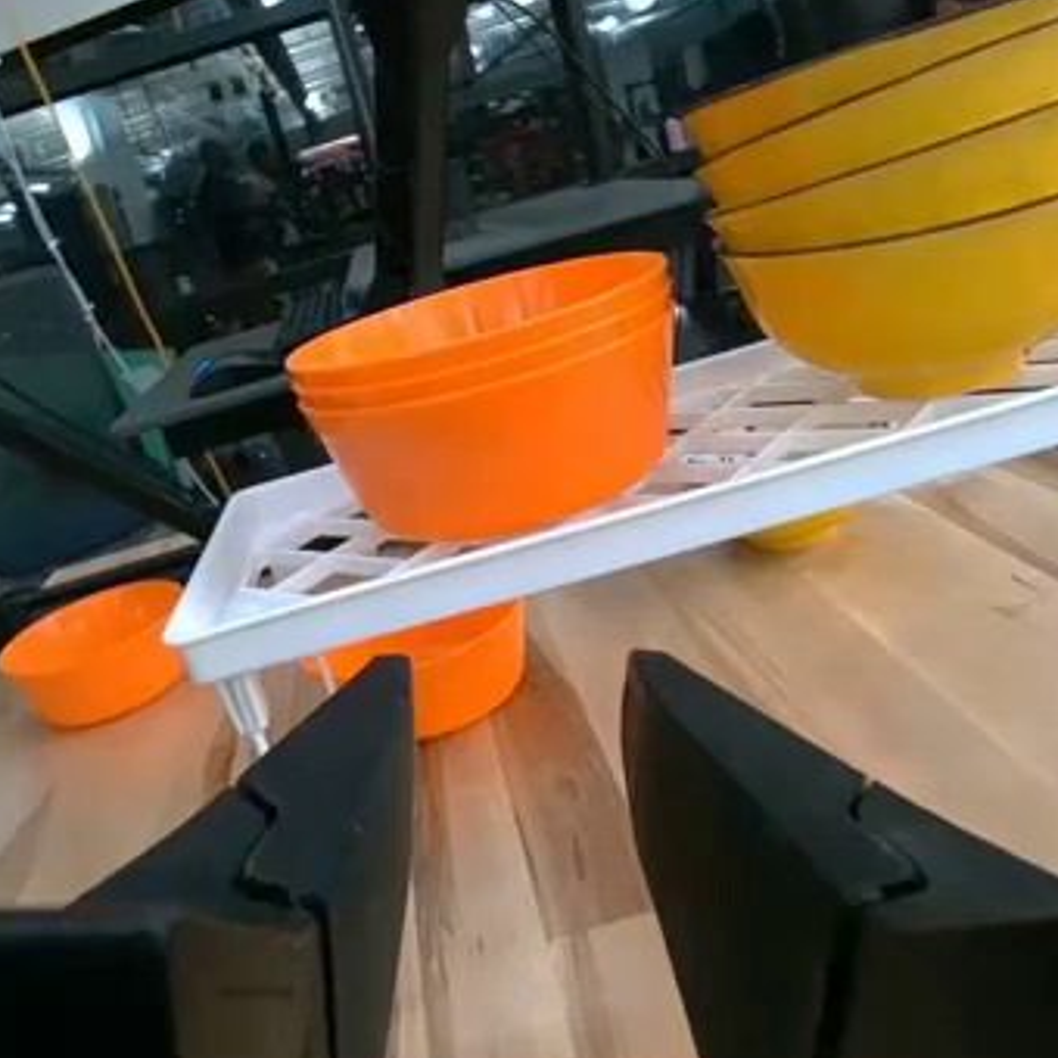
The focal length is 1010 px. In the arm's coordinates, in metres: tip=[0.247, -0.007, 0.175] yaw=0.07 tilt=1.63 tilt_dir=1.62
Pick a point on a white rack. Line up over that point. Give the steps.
White rack: at (770, 430)
Going straight down, the gripper lands: below the picture
Offset right in the picture ≈ 0.094 m
Offset up in the picture ≈ 0.220 m
Picture right, in the arm's axes = (cos(yaw), sin(yaw)) = (cos(0.07), sin(0.07)) = (0.998, 0.070)
Picture up, in the arm's axes = (-sin(yaw), cos(yaw)) = (-0.070, 0.998)
Move = offset right × picture right + offset up × picture up = 0.094 × (0.998, 0.070) + 0.220 × (-0.070, 0.998) = (0.078, 0.226) m
Goal = tip + move = (0.247, -0.007) + (0.078, 0.226) = (0.325, 0.219) m
Distance to move = √(0.078² + 0.226²) = 0.239 m
Lined up already (within 0.02 m)? 0.239 ≥ 0.02, so no
